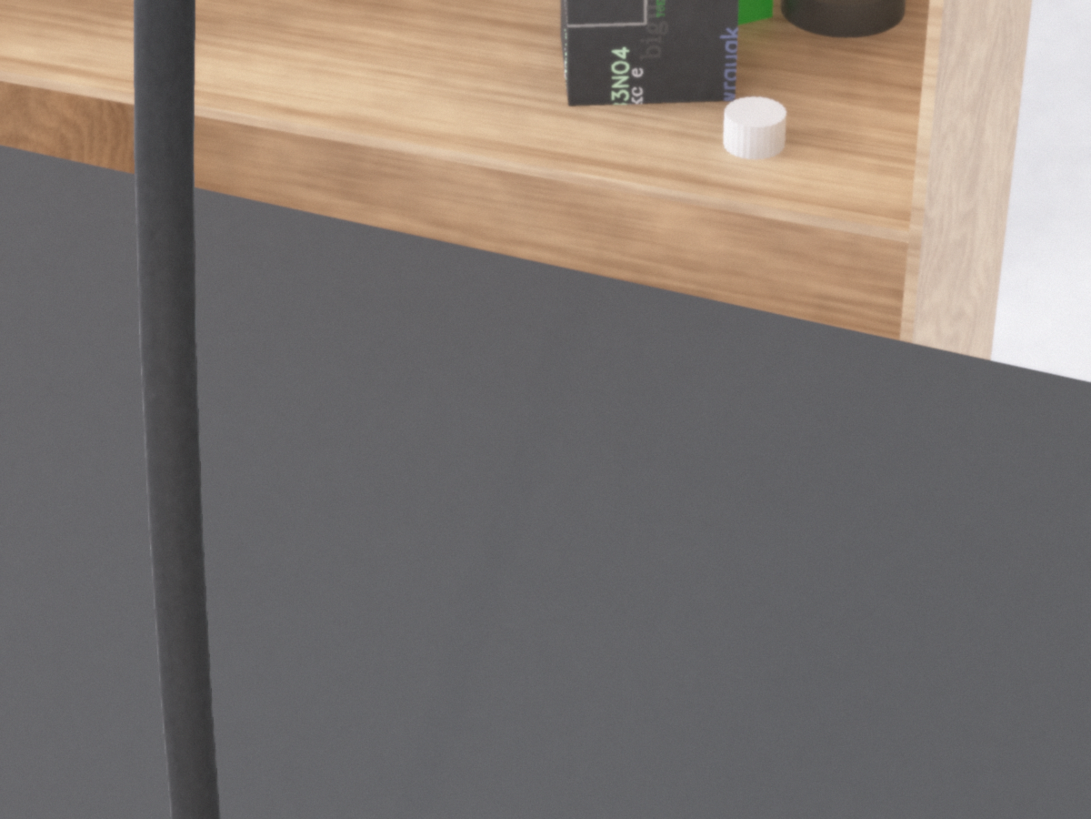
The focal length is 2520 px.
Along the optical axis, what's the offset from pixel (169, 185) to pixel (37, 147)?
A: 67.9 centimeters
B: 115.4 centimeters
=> B: 115.4 centimeters
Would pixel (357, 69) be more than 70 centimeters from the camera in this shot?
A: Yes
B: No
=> A: Yes
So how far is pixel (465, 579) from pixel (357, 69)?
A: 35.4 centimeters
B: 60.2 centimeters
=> B: 60.2 centimeters
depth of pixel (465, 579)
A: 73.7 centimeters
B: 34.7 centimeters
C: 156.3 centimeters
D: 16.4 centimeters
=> A: 73.7 centimeters
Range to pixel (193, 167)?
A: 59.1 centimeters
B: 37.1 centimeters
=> B: 37.1 centimeters
